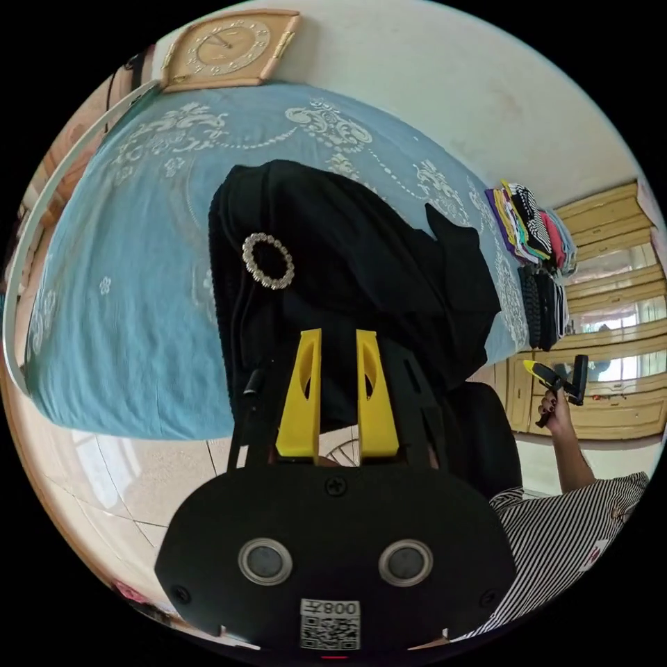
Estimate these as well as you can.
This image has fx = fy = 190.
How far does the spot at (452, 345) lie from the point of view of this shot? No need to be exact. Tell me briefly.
Around 14 inches.

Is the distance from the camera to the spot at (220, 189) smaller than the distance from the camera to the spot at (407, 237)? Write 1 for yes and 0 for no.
1

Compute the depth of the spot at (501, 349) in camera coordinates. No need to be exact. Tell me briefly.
Around 20 inches.

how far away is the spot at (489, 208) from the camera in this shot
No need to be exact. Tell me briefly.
28 inches.

